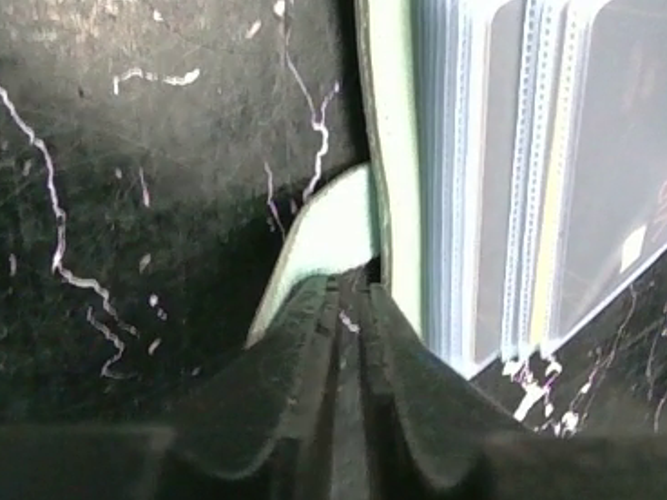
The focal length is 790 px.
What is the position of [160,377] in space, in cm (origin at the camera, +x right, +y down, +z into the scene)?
(-3.0, 2.2, 13.7)

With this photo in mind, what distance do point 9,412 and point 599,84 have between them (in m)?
0.114

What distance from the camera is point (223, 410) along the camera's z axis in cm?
8.6

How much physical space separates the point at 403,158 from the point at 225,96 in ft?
0.117

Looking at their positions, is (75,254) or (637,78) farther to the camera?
(637,78)

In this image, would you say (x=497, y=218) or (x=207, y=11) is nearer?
(x=207, y=11)

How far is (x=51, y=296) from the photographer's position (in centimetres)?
11.7

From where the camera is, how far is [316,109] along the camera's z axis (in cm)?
13.1

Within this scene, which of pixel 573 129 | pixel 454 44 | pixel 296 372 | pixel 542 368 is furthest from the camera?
pixel 542 368

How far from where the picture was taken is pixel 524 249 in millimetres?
156

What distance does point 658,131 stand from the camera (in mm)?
165

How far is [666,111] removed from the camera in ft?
0.534

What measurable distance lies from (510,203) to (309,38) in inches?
1.94

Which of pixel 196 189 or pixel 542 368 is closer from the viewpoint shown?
pixel 196 189

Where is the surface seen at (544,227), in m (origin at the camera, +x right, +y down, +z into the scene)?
(0.042, -0.005, 0.156)

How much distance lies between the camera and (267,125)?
0.126 m

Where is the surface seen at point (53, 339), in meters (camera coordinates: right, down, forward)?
(-0.042, 0.013, 0.121)

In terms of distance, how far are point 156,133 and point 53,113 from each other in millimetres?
16

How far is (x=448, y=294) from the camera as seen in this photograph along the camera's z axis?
15.1 cm

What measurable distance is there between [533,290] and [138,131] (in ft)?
0.301

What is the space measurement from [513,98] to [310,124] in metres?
0.035

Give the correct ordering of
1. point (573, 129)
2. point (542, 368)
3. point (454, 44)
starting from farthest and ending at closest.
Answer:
point (542, 368)
point (573, 129)
point (454, 44)

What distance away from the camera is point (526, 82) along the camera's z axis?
0.130 meters
